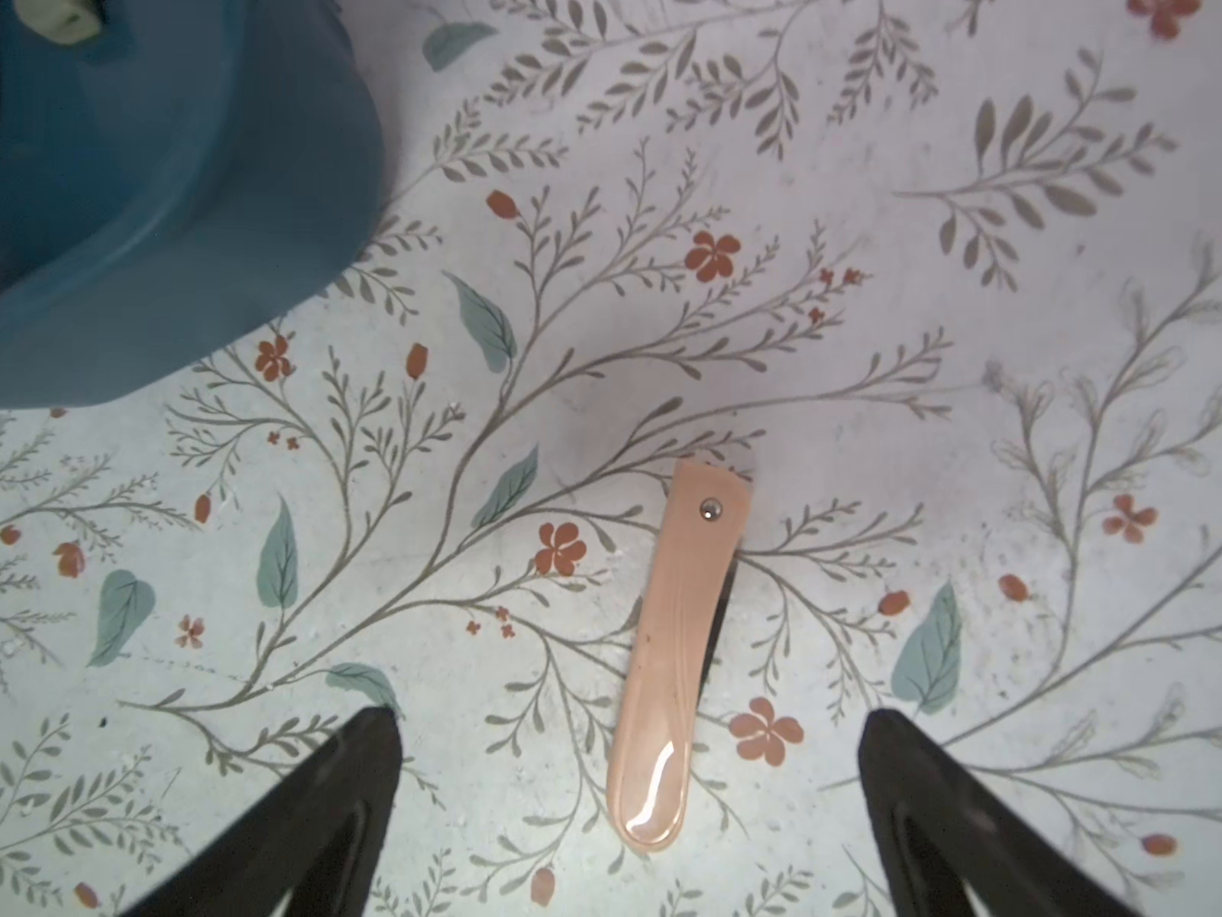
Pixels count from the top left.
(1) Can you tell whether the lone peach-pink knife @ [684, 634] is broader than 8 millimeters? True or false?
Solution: True.
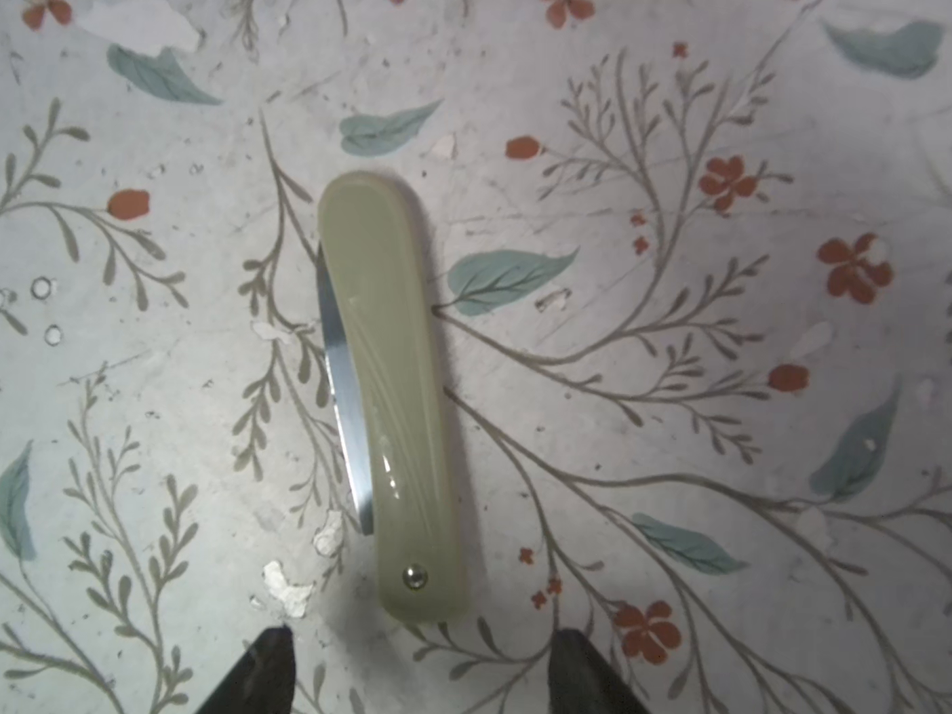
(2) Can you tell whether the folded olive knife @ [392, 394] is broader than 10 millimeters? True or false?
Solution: True.
